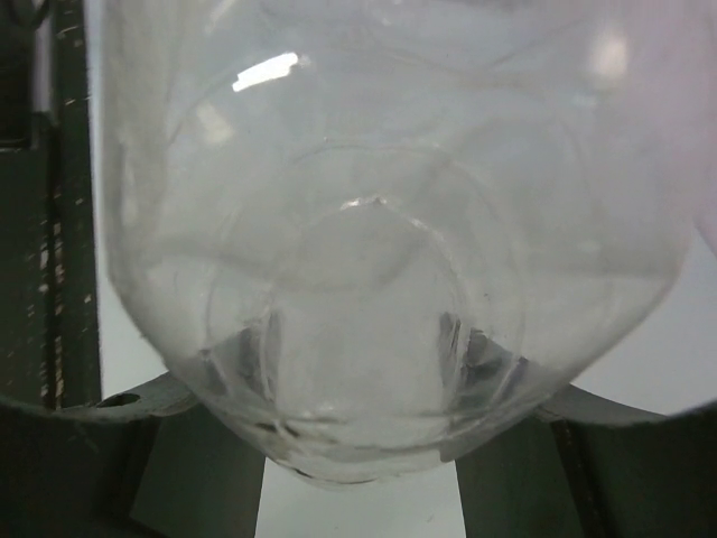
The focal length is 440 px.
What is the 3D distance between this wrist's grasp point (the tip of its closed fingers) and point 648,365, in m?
0.426

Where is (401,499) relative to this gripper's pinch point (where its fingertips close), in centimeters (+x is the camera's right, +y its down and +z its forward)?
(2.9, 15.2, 17.4)

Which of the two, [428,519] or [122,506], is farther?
[428,519]

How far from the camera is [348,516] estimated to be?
30.9 centimetres

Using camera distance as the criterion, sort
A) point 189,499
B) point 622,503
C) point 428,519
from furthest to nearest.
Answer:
point 428,519 → point 189,499 → point 622,503

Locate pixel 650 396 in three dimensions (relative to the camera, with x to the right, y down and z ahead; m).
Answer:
(0.284, 0.123, 0.430)

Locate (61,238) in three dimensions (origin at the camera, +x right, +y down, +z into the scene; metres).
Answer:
(-0.241, -0.027, 0.345)

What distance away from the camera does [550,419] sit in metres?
0.062

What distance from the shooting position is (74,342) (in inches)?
12.34

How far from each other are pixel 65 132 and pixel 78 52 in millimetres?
109

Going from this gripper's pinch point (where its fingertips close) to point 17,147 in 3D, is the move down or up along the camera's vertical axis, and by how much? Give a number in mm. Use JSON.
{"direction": "up", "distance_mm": 122}

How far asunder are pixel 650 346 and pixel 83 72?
0.646m

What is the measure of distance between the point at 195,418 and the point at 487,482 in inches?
2.36

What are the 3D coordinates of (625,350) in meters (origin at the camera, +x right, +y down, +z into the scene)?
(0.270, 0.081, 0.448)

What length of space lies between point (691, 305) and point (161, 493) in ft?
1.989

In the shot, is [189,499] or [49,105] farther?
[49,105]

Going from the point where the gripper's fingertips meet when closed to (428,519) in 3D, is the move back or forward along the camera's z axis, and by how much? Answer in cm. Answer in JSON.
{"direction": "forward", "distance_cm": 17.3}

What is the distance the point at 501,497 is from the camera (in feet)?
0.270

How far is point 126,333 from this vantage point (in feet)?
1.070

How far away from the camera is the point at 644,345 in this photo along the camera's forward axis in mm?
459

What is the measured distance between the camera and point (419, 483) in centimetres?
33.2

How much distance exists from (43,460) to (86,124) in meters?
0.450

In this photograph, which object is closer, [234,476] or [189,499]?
[189,499]

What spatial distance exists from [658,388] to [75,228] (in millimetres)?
559

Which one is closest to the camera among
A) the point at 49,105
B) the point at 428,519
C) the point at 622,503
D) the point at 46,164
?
the point at 622,503

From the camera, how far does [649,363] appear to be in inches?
17.66

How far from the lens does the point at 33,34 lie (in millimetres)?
414
